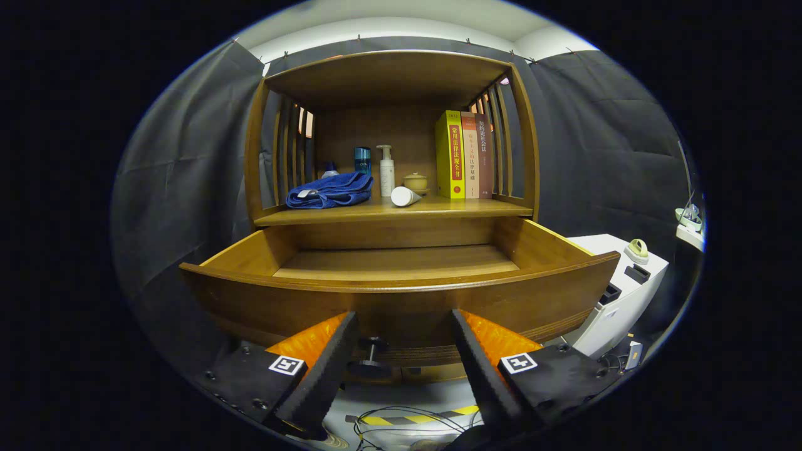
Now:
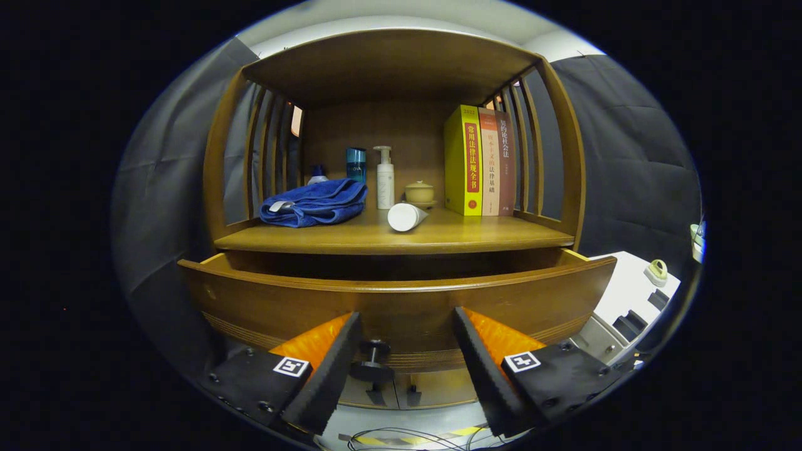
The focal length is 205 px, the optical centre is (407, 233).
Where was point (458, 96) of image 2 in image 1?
[447, 101]
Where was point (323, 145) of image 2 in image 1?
[333, 144]
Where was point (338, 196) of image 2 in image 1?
[351, 185]
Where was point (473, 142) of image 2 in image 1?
[456, 140]
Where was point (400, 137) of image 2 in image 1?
[398, 137]
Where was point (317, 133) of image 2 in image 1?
[328, 135]
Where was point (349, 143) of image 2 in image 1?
[356, 142]
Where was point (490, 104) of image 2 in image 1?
[473, 106]
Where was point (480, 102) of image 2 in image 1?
[465, 105]
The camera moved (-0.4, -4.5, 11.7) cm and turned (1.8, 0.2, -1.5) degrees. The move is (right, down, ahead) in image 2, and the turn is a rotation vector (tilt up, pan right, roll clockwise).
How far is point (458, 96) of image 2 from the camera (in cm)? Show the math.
In image 1: (447, 101)
Lens distortion: too large to triangulate
Depth ≈ 46.6 cm
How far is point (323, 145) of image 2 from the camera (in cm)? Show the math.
In image 1: (333, 144)
Lens distortion: too large to triangulate
Depth ≈ 52.9 cm
